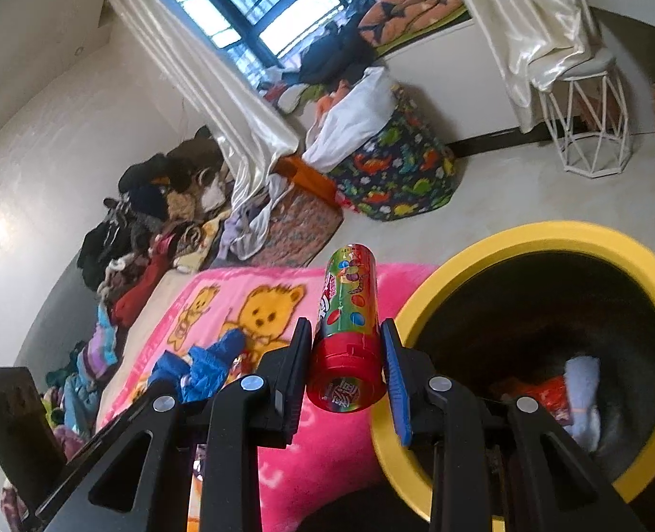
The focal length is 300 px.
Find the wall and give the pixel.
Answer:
(60, 156)

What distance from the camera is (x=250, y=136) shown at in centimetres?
166.0

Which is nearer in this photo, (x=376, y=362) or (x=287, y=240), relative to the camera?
(x=376, y=362)

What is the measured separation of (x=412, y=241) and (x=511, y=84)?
0.76 m

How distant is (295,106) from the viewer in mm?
1578

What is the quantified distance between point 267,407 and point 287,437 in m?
0.01

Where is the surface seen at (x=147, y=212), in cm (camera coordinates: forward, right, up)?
(156.3, -112.6, 31.8)

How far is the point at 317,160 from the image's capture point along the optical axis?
3.660 ft

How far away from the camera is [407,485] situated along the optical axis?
0.506ft

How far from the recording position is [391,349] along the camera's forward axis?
3.95 inches

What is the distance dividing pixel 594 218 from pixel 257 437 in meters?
1.06

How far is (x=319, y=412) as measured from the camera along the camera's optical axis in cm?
28.3

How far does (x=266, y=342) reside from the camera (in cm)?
43.9

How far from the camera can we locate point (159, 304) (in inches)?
46.27

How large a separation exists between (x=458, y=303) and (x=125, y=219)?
197.6 centimetres

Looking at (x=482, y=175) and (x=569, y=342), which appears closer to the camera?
(x=569, y=342)

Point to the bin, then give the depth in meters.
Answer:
(563, 395), 0.261 meters

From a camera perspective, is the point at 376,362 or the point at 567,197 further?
the point at 567,197

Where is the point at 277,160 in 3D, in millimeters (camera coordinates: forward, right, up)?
(1644, -299, 617)
